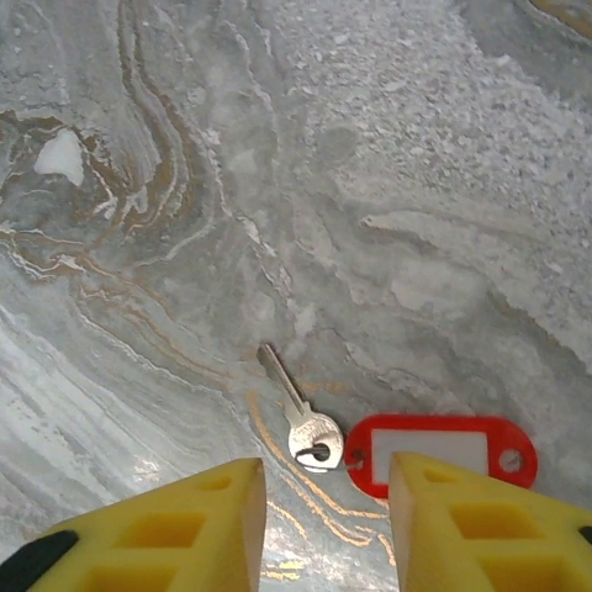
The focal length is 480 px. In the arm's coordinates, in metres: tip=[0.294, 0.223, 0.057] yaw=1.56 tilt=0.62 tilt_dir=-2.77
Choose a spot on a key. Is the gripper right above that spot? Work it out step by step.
Key: at (313, 432)
Where the gripper would land: (364, 444)
Offset right in the image ~ -0.015 m
Offset up in the image ~ 0.003 m
Image right, in the arm's axes = (cos(yaw), sin(yaw)) = (cos(1.56), sin(1.56)) = (0.011, 1.000)
Image up, in the arm's axes = (-sin(yaw), cos(yaw)) = (-1.000, 0.011)
Move = offset right * image right + offset up * image up = -0.015 * (0.011, 1.000) + 0.003 * (-1.000, 0.011) = (-0.003, -0.015) m
Target = tip + move = (0.294, 0.223) + (-0.003, -0.015) = (0.291, 0.208) m
Length of the move = sqrt((-0.003)**2 + (-0.015)**2) = 0.015 m
Lined up (within 0.02 m)? 0.015 < 0.02, so yes
